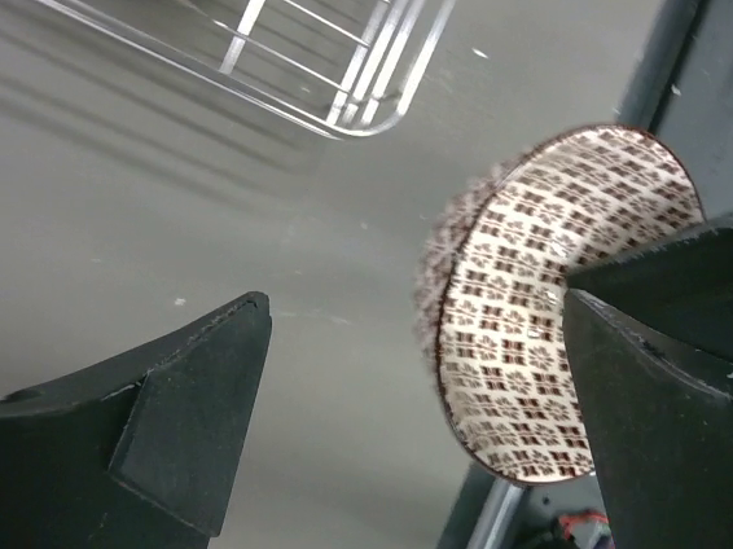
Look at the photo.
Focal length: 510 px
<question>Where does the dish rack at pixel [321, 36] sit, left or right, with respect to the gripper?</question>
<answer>left</answer>
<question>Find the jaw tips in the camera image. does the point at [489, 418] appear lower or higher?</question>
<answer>lower</answer>
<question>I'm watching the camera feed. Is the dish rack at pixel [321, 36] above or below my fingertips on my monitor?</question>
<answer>above</answer>
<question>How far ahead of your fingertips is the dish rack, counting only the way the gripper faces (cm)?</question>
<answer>21.3</answer>
